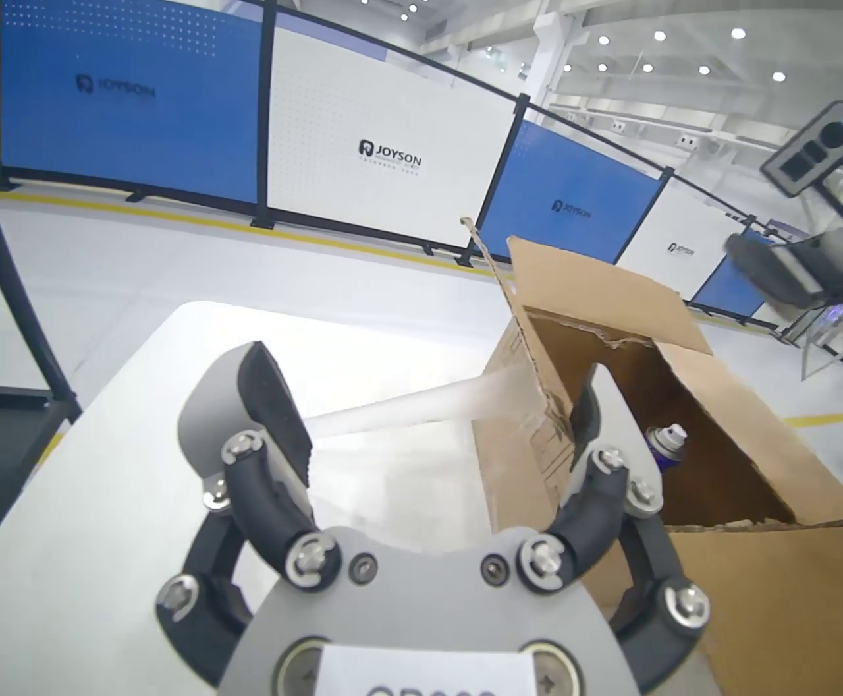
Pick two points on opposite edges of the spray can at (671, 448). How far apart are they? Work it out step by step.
True size ≈ 4.0 cm
Edges: (662, 428), (678, 463)
Size in the image = √((678 − 662)² + (463 − 428)²) = 38 px
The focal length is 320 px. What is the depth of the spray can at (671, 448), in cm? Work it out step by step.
Depth = focal length × true size ÷ size in the image = 320 × 4.0 ÷ 38 = 33.7 cm
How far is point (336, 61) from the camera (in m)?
1.596
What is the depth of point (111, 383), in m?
0.312
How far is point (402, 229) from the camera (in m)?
2.258
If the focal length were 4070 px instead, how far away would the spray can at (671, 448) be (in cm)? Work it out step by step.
Depth = focal length × true size ÷ size in the image = 4070 × 4.0 ÷ 38 = 428.4 cm
